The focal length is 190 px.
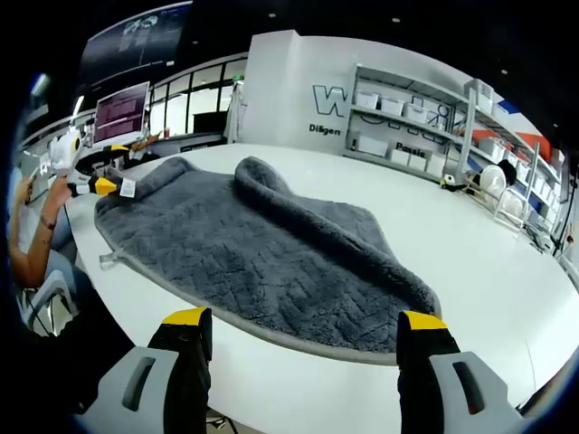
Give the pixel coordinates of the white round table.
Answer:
(470, 235)

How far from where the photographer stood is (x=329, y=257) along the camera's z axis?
21.0 cm

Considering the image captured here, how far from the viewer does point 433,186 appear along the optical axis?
829mm

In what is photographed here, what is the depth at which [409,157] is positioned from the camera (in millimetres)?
1986

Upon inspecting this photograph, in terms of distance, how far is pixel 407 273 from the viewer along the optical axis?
17.0cm

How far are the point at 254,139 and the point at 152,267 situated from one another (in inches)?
112.43

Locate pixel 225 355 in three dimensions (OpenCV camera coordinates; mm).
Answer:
(-50, 90, 105)

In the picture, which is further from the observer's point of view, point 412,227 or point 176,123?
point 176,123

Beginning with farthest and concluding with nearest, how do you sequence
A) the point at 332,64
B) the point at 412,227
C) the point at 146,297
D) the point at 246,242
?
the point at 332,64
the point at 412,227
the point at 246,242
the point at 146,297

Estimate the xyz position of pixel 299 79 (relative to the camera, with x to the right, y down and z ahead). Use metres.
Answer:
(0.026, -2.144, 2.204)

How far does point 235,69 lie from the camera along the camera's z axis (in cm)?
272.9

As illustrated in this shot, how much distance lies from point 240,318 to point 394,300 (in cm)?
14.3

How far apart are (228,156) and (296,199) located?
52.4 centimetres

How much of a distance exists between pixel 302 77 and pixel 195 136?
172.3 centimetres

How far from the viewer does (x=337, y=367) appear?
106 millimetres

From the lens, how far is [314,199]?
37.2cm

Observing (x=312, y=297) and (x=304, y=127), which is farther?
(x=304, y=127)

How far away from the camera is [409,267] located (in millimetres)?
215
